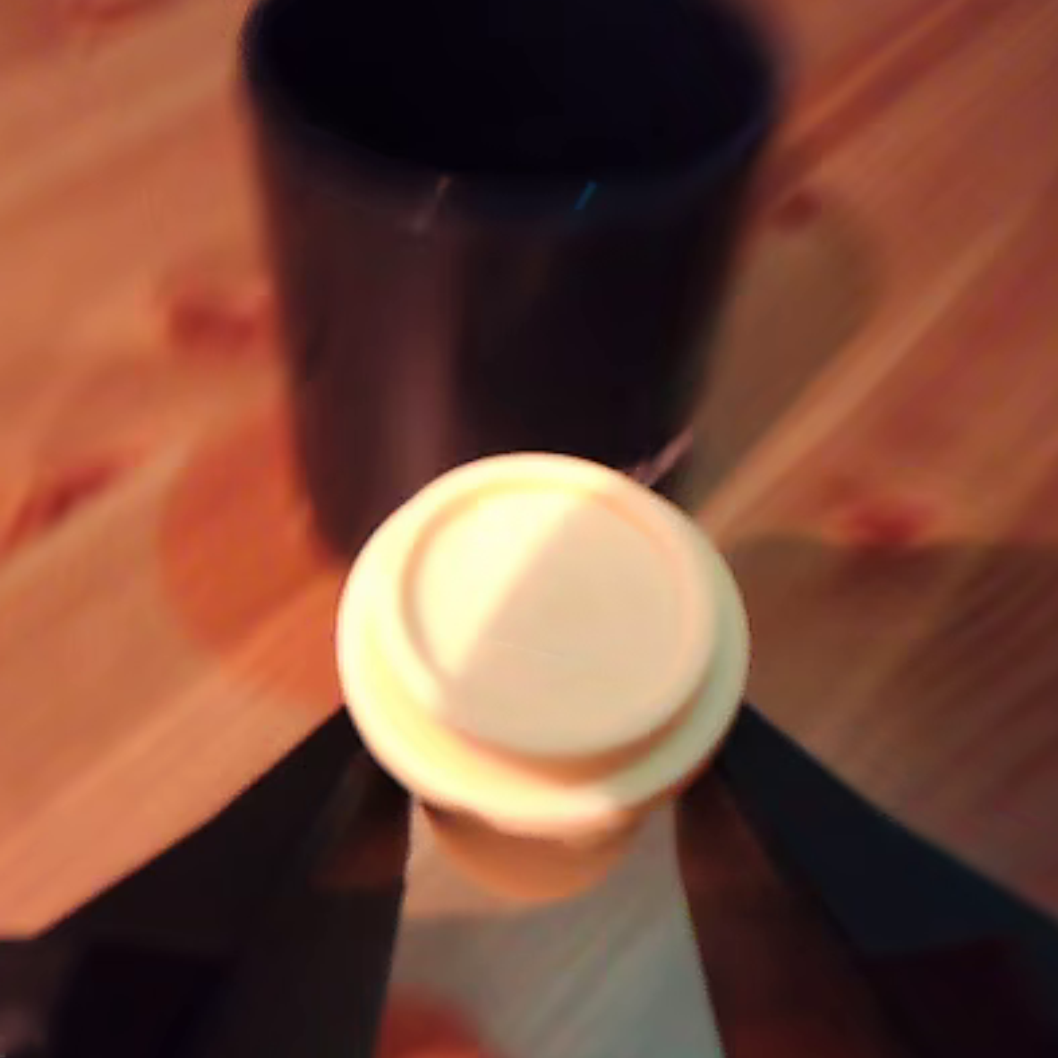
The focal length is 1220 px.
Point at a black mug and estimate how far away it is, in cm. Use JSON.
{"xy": [516, 116], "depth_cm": 23.3}
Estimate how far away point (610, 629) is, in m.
0.104
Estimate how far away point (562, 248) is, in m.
0.162
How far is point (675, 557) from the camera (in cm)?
10.9
